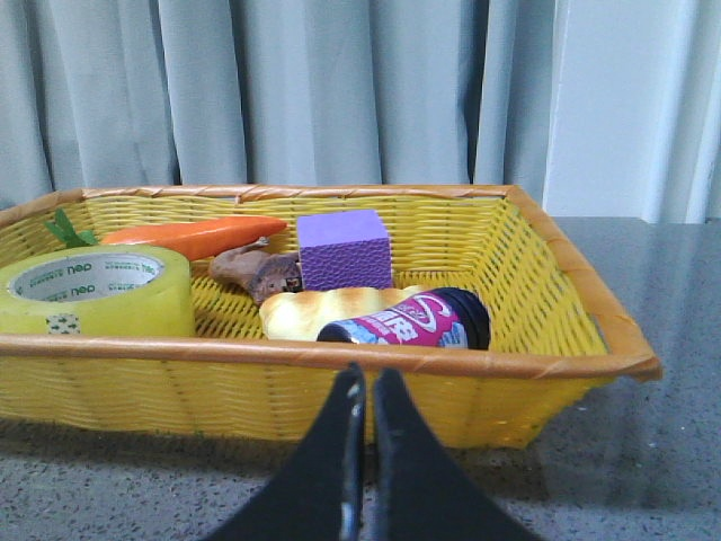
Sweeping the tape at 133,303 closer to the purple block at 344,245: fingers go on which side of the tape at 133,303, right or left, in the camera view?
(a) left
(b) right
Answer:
(a)
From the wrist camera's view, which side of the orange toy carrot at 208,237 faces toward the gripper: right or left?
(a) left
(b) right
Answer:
(b)
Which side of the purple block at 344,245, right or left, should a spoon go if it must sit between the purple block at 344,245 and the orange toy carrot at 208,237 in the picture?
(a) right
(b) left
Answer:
(b)
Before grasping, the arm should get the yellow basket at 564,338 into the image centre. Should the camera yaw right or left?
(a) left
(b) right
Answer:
(b)
